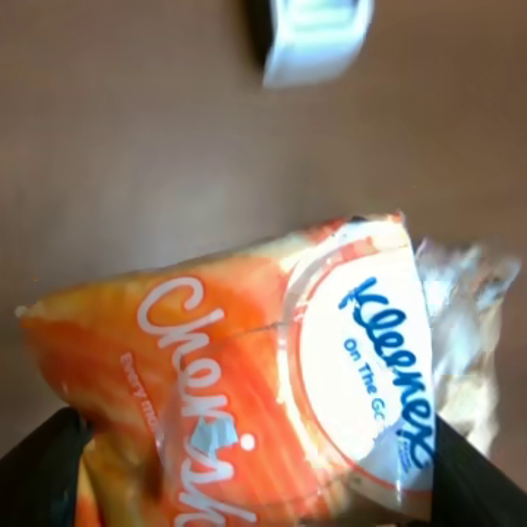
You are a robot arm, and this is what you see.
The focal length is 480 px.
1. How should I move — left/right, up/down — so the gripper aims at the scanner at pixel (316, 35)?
To aim the arm at the scanner at pixel (316, 35), jog it 2.9 inches right and 2.7 inches up.
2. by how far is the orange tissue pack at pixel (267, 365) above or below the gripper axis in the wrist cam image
In the end effector frame, the vertical misalignment between the approach axis and the orange tissue pack at pixel (267, 365) is 1.1 inches up.
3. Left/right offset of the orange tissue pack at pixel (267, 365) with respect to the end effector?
The sideways correction needed to align the end effector with the orange tissue pack at pixel (267, 365) is 0.3 inches right.
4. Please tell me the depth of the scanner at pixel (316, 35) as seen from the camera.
Relative to the camera, the scanner at pixel (316, 35) sits at a depth of 15.2 inches.
